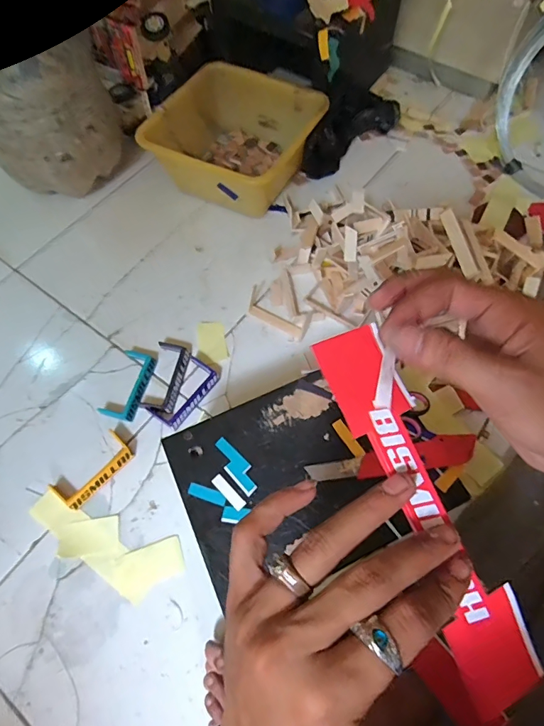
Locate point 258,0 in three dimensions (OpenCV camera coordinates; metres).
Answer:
(-0.024, -0.627, 0.739)

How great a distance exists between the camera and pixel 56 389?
65.8cm

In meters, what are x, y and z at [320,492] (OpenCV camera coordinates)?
(0.052, 0.138, 0.454)

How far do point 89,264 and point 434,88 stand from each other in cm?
83.4

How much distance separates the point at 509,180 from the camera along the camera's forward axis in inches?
32.68

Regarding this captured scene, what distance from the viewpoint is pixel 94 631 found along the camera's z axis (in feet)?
1.708

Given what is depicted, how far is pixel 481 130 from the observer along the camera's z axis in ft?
2.879

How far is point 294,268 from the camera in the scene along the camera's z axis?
2.412 feet

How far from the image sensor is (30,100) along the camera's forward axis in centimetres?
65.4

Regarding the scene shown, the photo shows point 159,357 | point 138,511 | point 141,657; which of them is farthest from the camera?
point 159,357

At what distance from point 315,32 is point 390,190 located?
292mm

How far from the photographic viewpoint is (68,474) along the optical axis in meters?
0.603

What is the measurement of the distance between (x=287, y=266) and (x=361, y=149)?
0.332 metres

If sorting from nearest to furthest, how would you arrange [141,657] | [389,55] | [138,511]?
[141,657]
[138,511]
[389,55]

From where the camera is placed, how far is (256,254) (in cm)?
76.7

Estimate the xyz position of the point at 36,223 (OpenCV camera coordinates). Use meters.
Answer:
(-0.440, -0.261, 0.798)

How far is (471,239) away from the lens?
0.617 m

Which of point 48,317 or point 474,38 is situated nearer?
point 48,317

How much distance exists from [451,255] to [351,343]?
0.452m

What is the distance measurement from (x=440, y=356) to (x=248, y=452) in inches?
11.93

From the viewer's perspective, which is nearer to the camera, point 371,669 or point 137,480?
point 371,669

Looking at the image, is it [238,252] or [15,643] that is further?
[238,252]

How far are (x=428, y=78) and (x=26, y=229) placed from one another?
0.894 m
